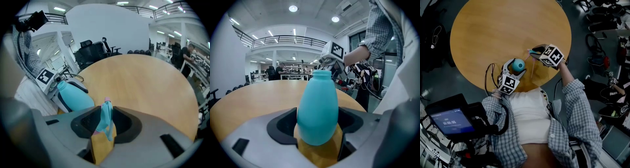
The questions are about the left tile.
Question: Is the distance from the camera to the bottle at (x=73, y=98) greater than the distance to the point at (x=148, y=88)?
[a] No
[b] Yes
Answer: [a]

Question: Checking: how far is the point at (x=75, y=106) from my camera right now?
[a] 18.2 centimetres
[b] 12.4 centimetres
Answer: [b]

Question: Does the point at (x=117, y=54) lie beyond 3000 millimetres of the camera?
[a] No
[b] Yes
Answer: [a]

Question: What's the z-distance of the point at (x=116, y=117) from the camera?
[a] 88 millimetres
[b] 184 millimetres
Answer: [a]

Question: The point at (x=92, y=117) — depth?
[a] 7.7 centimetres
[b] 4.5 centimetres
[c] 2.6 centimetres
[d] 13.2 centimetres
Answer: [a]

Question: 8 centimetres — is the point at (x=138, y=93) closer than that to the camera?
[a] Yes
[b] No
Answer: [b]

